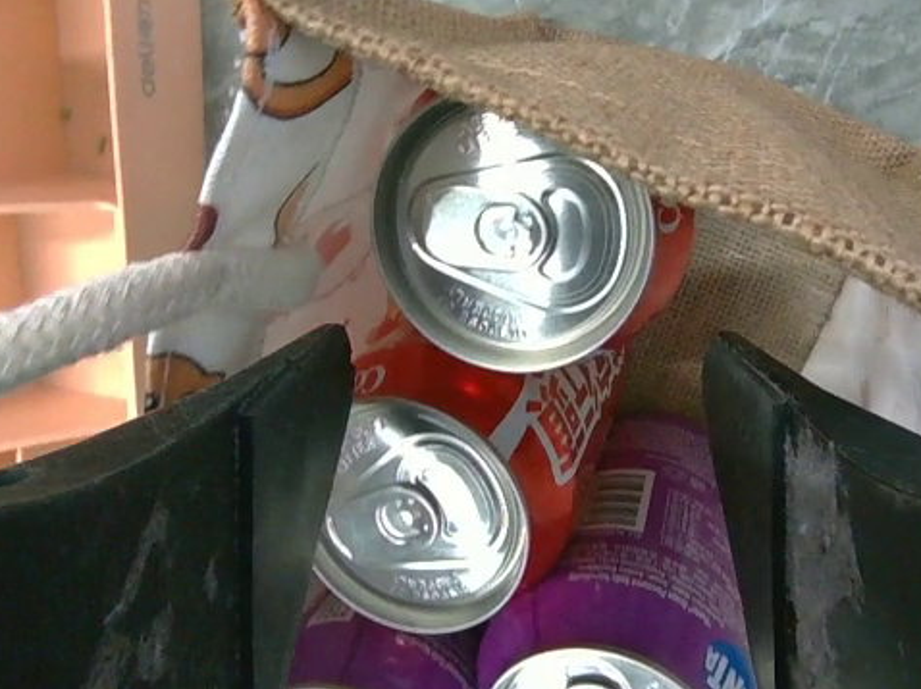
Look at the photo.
> How much do the fingers need to go left or right to get in line with the orange tray organizer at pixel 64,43? Use a full sentence.
To line the gripper up with the orange tray organizer, it needs to move 18.1 cm left.
> How much do the fingers need to go left or right to get in line with the purple can at pixel 632,634? Use a full sentence.
To line the gripper up with the purple can at pixel 632,634, it needs to move 1.9 cm right.
> How much do the fingers need to go left or right to get in line with the Coke can at pixel 523,255? Use a full sentence.
To line the gripper up with the Coke can at pixel 523,255, it needs to move 0.3 cm left.
> How far does the hand need to go straight ahead to be even with the Coke can at pixel 523,255? Use a full sentence.
Projected onto the approach axis, the distance from the fingertips to the Coke can at pixel 523,255 comes to 0.6 cm.
> distance camera the purple can at pixel 632,634
Use a full sentence.
From the lens, the purple can at pixel 632,634 is about 15.6 cm away.
> Tool tip moves 6 cm along its heading. Still short of the orange tray organizer afterwards?
Yes
